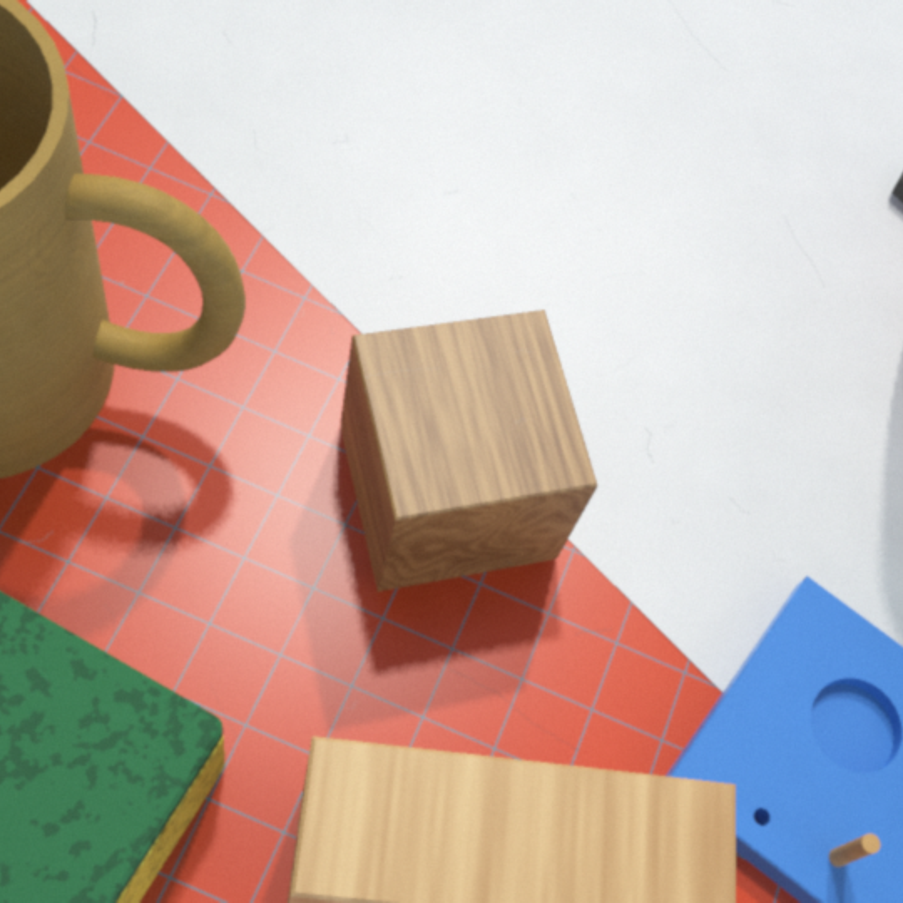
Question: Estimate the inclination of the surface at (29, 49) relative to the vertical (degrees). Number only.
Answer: 0

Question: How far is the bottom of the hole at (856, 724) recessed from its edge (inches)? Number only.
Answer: 0.2

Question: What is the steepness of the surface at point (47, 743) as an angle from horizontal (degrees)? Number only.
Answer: 0

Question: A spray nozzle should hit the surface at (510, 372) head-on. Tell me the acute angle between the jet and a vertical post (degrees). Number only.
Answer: 0

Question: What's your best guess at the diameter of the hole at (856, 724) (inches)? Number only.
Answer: 1.0

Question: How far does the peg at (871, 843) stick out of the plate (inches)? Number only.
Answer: 0.8

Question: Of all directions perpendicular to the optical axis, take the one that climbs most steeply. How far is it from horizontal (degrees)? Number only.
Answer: 27

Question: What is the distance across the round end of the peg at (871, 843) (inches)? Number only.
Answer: 0.2

